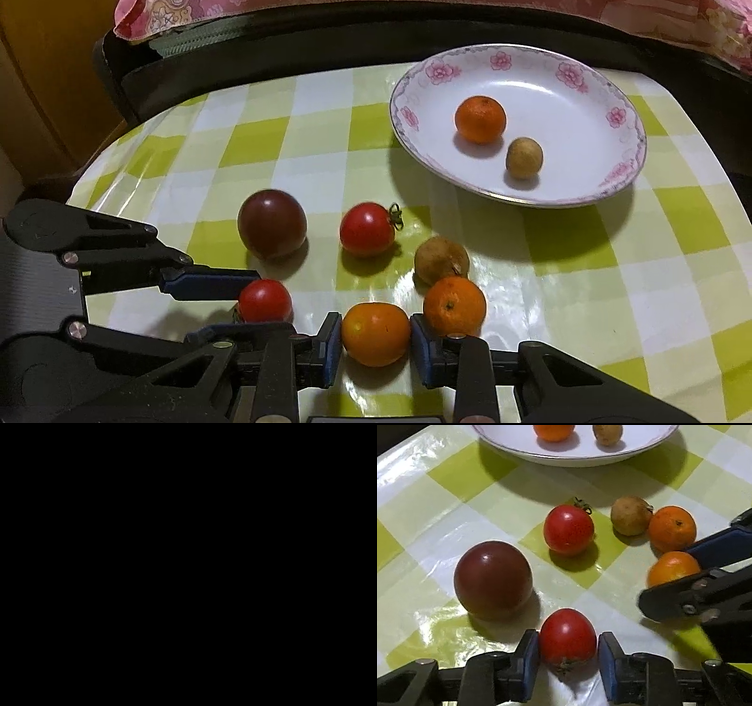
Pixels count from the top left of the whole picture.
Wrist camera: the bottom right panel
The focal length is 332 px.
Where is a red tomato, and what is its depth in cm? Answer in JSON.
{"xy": [568, 638], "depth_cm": 14.4}
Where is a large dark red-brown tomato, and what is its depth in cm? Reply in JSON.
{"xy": [493, 580], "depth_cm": 16.0}
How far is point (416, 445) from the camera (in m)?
0.271
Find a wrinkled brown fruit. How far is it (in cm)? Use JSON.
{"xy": [630, 516], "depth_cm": 20.4}
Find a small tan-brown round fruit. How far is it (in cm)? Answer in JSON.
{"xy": [608, 430], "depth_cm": 24.7}
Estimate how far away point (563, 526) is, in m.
0.193
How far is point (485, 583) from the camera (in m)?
0.159
